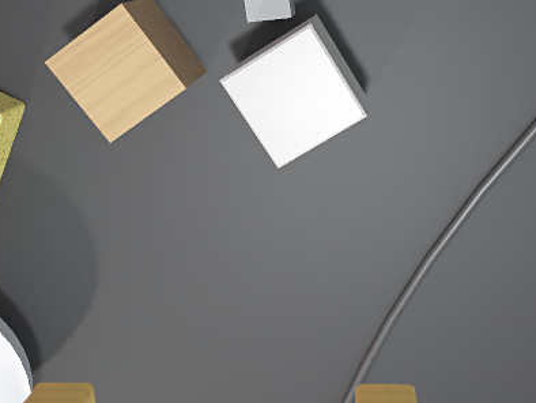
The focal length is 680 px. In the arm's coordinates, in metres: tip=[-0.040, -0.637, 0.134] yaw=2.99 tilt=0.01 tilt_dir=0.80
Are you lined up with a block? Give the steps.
Block: pixel (297, 91)
Going straight down, the gripper lands at: (311, 109)
Error right in the picture ≈ -0.007 m
Error up in the picture ≈ 0.009 m
Picture right, in the arm's axes = (cos(yaw), sin(yaw)) = (cos(2.99), sin(2.99)) = (-0.989, 0.151)
Picture up, in the arm's axes = (-sin(yaw), cos(yaw)) = (-0.151, -0.989)
Move = error right × picture right + error up × picture up = -0.007 × (-0.989, 0.151) + 0.009 × (-0.151, -0.989) = (0.006, -0.010) m
Target = tip + move = (-0.040, -0.637) + (0.006, -0.010) = (-0.034, -0.647) m
Distance to move = √(0.006² + (-0.010)²) = 0.012 m
Lined up (within 0.02 m)? 0.012 < 0.02, so yes
